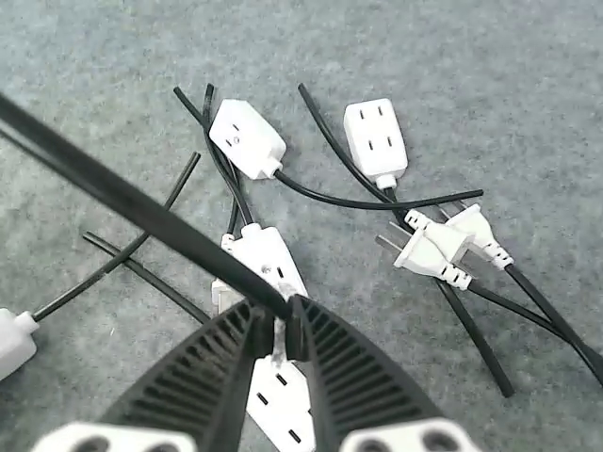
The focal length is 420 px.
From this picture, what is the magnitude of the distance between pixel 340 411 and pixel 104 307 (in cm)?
19.7

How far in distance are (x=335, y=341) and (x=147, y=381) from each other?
0.141 feet

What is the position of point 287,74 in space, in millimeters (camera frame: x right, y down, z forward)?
(-17, -113, 316)

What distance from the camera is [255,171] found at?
25.9 cm

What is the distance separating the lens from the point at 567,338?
0.215 m

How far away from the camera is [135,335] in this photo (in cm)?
23.0

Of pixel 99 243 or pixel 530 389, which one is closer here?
pixel 530 389

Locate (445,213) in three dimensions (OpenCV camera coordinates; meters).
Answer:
(0.079, -0.008, 0.249)

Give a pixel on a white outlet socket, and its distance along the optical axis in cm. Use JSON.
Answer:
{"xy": [280, 394], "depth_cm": 19.5}

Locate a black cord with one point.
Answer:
(123,203)

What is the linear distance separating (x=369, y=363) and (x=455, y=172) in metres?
0.200

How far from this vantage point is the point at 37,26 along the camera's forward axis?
1.174ft

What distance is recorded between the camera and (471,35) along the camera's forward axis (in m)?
0.325

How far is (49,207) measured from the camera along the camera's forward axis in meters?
0.271

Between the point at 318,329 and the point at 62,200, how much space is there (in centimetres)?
23.3

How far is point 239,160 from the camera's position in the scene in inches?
10.38

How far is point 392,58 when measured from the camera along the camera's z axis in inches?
12.51

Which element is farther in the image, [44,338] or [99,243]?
[99,243]

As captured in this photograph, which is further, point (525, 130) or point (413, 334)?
point (525, 130)
